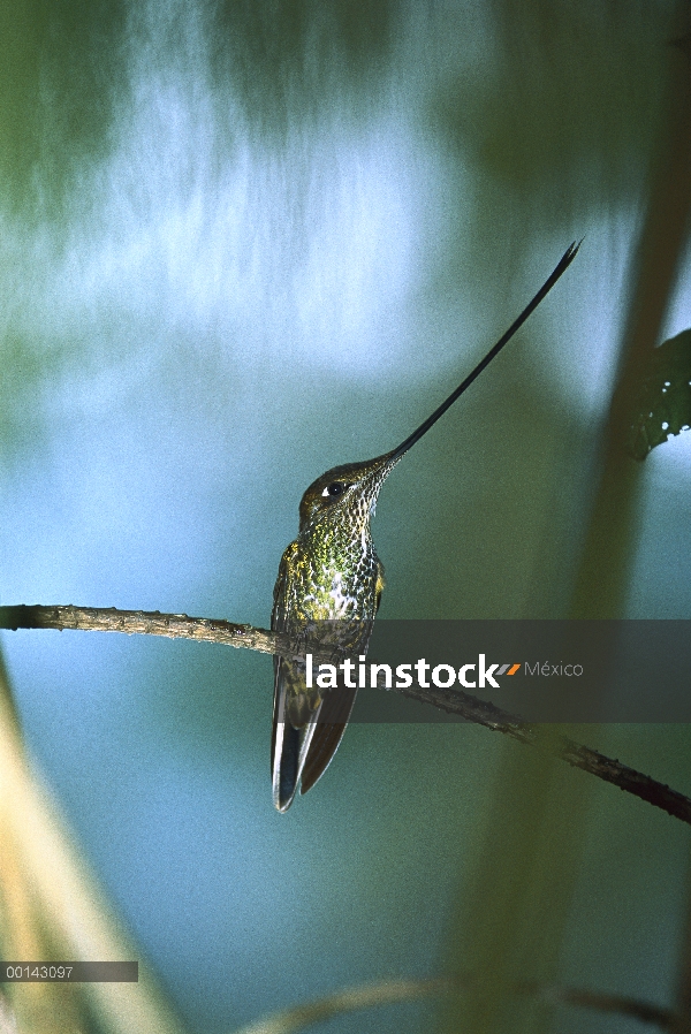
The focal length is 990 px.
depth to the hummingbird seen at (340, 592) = 30.7 centimeters
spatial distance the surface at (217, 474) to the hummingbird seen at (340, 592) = 5.5 centimeters
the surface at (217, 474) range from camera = 31.8 centimeters
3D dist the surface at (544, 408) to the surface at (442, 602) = 7.2 centimeters
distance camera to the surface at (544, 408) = 32.3 centimeters
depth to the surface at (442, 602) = 32.1 centimeters
